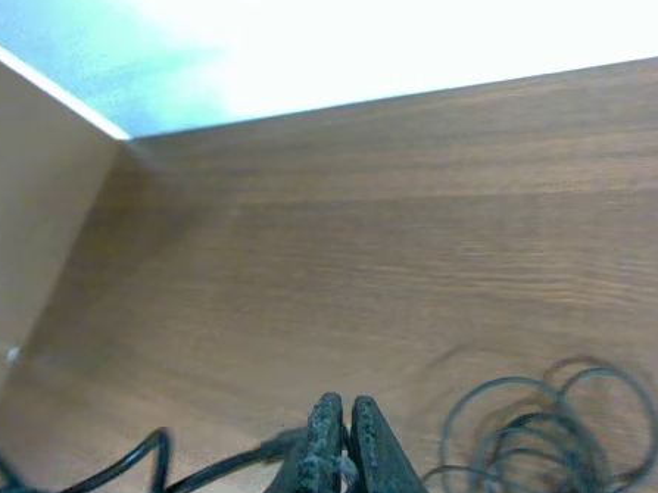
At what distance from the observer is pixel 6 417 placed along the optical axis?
0.734m

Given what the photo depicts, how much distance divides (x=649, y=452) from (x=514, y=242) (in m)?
0.193

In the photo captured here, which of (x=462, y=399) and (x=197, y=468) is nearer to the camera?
(x=462, y=399)

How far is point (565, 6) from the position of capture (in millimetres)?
422

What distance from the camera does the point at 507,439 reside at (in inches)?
14.31

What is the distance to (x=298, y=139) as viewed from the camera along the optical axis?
65.8 cm

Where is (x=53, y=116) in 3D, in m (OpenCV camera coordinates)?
(-0.462, -0.218, 0.820)

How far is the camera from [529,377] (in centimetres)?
37.7

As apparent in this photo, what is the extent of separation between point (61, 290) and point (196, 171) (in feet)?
1.014

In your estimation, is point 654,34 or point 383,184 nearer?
point 654,34

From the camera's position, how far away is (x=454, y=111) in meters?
0.535

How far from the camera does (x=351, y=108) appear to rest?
628mm

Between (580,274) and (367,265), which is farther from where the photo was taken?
(367,265)

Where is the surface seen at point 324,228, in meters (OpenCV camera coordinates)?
(-0.004, -0.021, 0.561)

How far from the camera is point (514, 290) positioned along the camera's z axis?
0.413 meters

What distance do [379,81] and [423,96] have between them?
5.8cm

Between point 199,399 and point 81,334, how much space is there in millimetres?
284

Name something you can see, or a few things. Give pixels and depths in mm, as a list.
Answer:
- pale wall (398, 38): 515 mm
